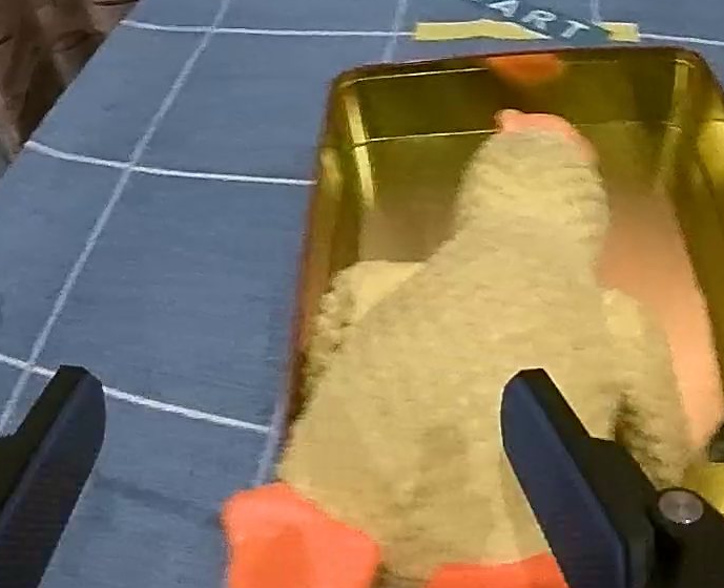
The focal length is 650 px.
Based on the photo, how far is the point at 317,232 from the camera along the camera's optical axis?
0.228m

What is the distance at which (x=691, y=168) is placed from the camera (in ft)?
0.880

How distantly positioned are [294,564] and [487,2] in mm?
340

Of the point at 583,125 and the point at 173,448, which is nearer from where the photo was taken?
the point at 173,448

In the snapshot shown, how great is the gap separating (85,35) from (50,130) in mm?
380

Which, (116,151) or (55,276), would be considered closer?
(55,276)

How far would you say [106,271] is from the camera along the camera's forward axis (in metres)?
0.294

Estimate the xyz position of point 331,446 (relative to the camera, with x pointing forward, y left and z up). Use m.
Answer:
(0.169, 0.008, -0.041)

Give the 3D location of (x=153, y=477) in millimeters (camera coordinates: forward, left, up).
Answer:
(233, 78, -73)

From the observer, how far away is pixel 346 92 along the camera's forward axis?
0.895ft

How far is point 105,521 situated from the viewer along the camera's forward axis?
0.224 metres

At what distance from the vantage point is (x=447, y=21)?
363mm

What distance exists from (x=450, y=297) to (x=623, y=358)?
0.181 feet

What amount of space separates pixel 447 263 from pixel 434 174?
0.114 metres

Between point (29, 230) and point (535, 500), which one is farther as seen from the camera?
point (29, 230)

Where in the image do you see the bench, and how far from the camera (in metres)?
(143, 226), 0.306 metres

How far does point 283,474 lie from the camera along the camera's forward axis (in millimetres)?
174

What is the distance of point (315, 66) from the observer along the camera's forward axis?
1.171 ft
